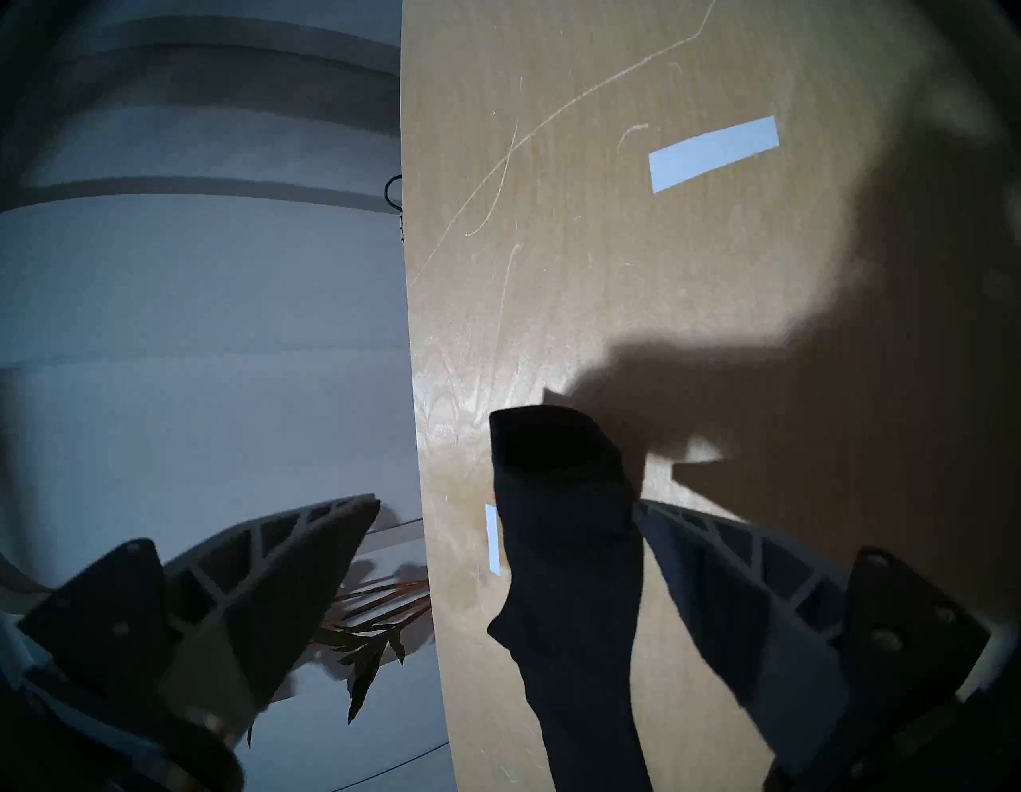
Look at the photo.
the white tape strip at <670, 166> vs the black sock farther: the black sock
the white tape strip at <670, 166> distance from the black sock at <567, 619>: 19.2 cm
